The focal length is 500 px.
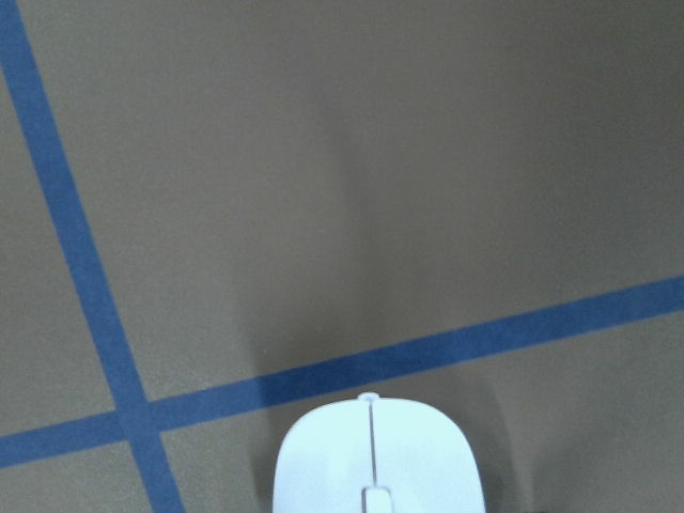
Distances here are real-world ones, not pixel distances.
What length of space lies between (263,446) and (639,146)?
14.9 centimetres

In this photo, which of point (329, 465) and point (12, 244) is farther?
point (12, 244)

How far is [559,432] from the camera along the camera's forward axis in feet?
0.523

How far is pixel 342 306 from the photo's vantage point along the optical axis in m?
0.156

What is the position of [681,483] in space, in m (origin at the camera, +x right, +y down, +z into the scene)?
(0.110, 0.073, 0.160)

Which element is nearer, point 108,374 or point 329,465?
point 329,465

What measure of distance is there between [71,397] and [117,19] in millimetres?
121

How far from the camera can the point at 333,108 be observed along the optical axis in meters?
0.148

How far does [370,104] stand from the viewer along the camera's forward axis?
14.7 cm

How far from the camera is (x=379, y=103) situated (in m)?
0.147

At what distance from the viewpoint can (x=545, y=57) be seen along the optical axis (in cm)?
14.2

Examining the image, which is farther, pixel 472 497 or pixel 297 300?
pixel 297 300

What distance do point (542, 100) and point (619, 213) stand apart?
4.1 cm

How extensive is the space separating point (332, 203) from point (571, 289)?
7.8cm

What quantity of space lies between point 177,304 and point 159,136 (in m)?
0.052

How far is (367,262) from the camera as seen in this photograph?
153 millimetres

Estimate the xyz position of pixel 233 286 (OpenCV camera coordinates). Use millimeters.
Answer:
(-34, 9, 157)

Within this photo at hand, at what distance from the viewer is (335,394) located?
0.532 ft

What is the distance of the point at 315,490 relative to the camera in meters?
0.136

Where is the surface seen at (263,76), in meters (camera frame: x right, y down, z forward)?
(-0.023, -0.054, 0.147)

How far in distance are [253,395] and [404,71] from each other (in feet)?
0.367
